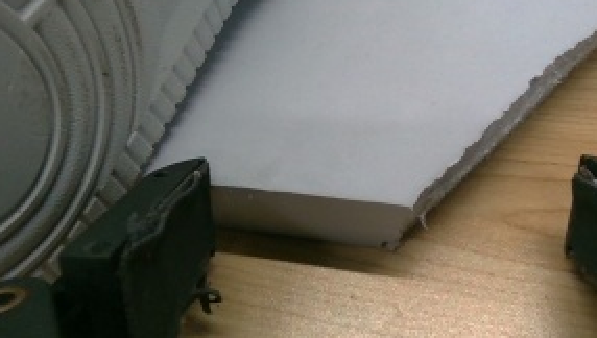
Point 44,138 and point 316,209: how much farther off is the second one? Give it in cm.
about 2.1 centimeters
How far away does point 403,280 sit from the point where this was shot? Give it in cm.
about 10.0 centimeters
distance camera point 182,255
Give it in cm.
about 7.8 centimeters
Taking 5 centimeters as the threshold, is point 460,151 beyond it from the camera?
yes
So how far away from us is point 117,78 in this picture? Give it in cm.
about 8.8 centimeters
